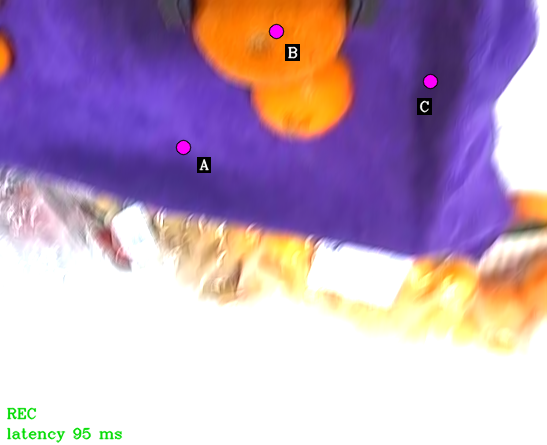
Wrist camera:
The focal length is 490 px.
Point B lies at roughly ten centimetres from the camera.
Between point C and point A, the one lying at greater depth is point A.
